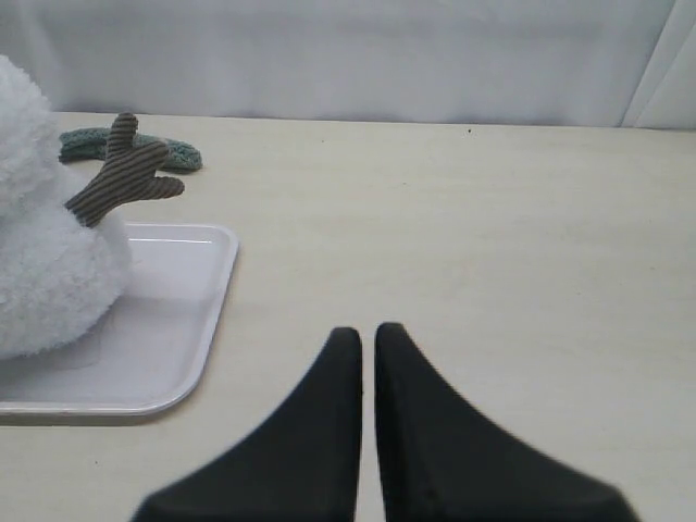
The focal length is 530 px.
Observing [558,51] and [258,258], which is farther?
[558,51]

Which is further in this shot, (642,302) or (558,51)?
(558,51)

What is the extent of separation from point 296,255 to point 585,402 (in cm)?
25.5

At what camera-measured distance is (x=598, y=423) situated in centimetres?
34.1

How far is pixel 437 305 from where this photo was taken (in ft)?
1.401

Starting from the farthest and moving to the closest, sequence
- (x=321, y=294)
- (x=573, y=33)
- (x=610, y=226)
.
1. (x=573, y=33)
2. (x=610, y=226)
3. (x=321, y=294)

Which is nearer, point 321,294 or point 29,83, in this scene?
point 29,83

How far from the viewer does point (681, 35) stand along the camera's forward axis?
652 mm

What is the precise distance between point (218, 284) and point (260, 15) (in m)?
0.390

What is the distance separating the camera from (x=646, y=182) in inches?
23.93

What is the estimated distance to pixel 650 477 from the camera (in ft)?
1.024

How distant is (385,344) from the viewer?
10.6 centimetres

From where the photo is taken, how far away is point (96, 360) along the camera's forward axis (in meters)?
0.374

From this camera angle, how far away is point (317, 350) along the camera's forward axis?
1.261ft

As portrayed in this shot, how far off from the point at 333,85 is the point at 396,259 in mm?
332

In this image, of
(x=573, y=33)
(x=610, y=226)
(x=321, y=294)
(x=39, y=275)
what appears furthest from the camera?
(x=573, y=33)

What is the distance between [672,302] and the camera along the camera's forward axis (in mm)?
438

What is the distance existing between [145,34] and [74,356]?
470 mm

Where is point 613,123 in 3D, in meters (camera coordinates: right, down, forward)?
(0.360, -0.158, 0.729)

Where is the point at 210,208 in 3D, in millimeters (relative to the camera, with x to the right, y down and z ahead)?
(-137, -32, 540)

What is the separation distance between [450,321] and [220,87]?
0.484m

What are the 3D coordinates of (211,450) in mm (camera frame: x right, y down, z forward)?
(-80, 124, 319)

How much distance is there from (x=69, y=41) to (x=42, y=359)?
1.614ft
